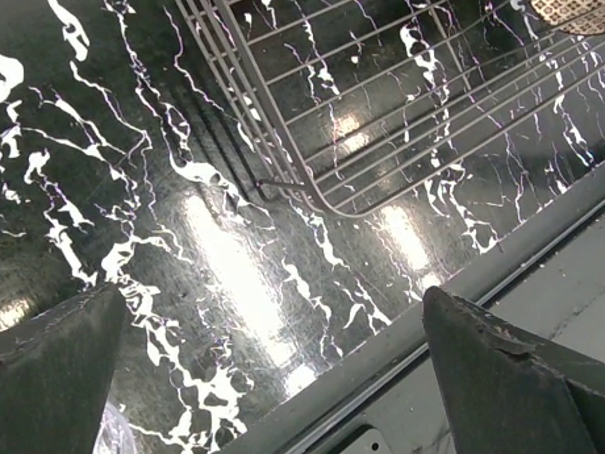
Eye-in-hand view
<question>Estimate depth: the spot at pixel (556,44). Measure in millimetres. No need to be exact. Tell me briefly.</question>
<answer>Roughly 500 millimetres.</answer>
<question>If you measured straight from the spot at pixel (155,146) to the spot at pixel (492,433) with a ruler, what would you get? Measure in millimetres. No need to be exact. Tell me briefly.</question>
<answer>It comes to 294 millimetres.</answer>
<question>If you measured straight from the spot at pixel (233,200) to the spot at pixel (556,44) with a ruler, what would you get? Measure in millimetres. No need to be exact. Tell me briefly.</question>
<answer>Just about 360 millimetres.</answer>
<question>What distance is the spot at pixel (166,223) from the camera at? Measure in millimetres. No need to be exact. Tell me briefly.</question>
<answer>The depth is 346 millimetres.</answer>
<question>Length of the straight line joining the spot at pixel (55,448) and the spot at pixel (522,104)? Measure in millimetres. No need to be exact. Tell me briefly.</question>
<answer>approx 481 millimetres</answer>
